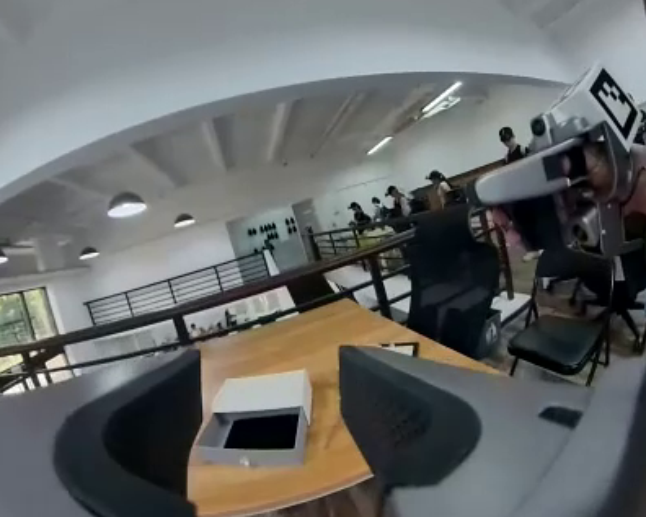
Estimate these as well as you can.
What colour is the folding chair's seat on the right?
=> Black
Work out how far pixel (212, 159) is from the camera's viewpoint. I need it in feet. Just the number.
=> 16.9
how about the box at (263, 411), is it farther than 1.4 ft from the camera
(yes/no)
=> Yes.
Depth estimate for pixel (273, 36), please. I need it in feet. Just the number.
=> 4.3
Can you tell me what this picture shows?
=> A gripper's jaws reach towards a small open box on a table beside a railing, with another gripper device at the right and several people in the background of a large white room.
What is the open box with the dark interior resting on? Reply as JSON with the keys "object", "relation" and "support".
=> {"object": "open box", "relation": "on", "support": "wooden table"}
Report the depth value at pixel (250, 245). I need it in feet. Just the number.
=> 24.8
